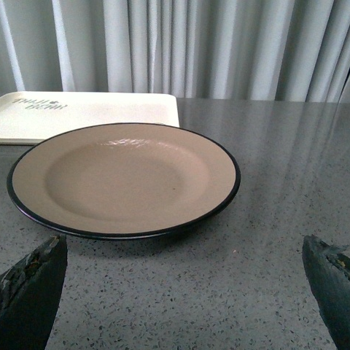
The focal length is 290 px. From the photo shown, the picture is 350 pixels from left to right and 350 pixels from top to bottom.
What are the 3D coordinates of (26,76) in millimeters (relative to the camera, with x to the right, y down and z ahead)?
(-359, -238, 679)

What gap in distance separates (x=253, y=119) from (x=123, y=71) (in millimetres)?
317

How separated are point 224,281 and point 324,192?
196 mm

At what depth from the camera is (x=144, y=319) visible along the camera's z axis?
0.196 metres

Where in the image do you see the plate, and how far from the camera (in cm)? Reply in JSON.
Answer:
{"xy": [122, 179], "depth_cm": 32.2}

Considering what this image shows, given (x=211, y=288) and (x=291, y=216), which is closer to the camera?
(x=211, y=288)

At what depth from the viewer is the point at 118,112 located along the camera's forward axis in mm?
581

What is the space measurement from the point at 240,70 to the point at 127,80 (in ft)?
0.877

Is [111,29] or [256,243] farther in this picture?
[111,29]

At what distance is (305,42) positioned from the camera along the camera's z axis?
643 mm

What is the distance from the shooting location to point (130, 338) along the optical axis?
7.24 inches

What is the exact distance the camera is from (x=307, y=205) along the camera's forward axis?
32.9 cm

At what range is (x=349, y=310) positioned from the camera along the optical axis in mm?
81

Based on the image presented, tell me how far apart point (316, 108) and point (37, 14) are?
2.160 ft

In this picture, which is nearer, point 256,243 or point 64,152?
point 256,243

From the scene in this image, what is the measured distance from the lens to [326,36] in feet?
2.076

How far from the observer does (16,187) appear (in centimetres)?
24.5

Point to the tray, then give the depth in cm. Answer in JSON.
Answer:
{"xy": [74, 117], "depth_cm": 55.2}

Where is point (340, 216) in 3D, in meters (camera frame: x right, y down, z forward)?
(0.173, 0.043, 0.314)
